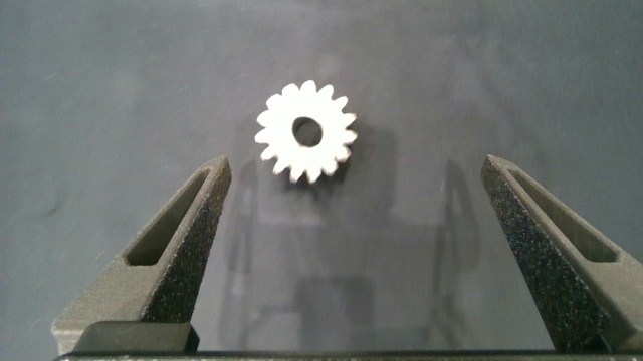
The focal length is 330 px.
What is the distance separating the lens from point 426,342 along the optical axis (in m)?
0.174

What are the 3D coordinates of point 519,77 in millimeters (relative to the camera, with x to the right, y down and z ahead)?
(96, -51, 161)

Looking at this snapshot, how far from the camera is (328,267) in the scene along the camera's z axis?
0.562 ft

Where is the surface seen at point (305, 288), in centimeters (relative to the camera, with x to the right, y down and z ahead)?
(-1.1, 5.7, 17.2)

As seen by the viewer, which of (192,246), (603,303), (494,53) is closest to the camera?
(603,303)

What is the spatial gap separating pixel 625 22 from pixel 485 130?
8.3 centimetres

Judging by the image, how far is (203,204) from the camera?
9.8cm

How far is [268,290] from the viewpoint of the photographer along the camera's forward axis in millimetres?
173

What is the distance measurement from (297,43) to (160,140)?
85 mm

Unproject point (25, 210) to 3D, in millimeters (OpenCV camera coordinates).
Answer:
(-158, 15, 171)

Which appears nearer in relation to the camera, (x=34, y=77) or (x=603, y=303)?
(x=603, y=303)

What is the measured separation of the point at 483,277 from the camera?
0.171 metres

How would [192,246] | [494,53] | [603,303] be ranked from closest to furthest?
[603,303], [192,246], [494,53]

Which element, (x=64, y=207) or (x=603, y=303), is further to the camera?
(x=64, y=207)

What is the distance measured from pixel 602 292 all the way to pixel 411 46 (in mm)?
130

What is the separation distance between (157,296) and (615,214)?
20.9cm

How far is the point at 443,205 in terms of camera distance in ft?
0.549

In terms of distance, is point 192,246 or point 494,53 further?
point 494,53

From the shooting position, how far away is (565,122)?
163 mm

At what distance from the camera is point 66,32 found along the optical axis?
0.531 ft

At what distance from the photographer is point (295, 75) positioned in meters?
0.162

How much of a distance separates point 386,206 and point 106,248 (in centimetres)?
14.9
